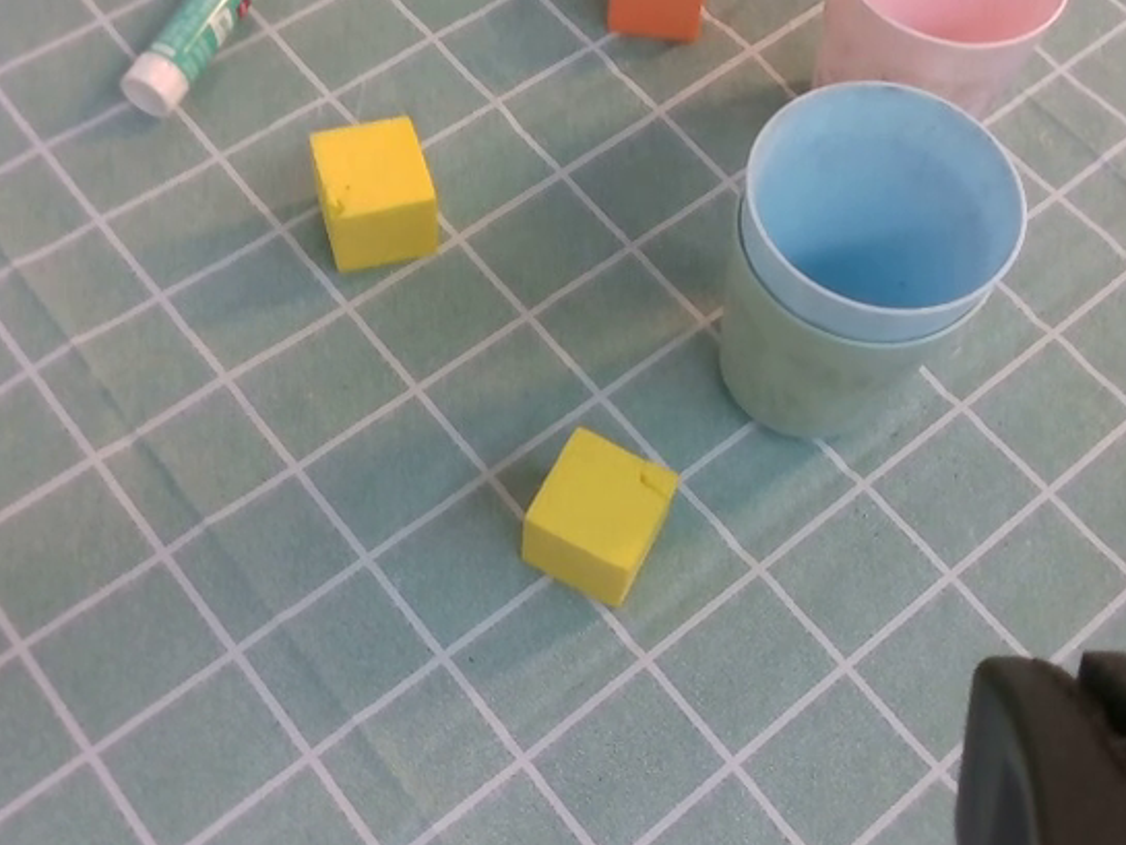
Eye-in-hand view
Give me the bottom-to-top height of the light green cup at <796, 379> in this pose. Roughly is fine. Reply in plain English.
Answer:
It stands 3 in high.
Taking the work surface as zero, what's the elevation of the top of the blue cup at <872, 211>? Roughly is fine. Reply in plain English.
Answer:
It reaches 4 in.
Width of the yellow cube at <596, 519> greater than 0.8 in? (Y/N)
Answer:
Y
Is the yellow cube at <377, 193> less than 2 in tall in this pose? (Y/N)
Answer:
Y
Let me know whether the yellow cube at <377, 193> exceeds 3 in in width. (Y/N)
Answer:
N
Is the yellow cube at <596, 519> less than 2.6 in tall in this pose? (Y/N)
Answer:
Y
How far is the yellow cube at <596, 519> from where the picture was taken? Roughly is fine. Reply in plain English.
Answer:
Somewhere near 15 in.
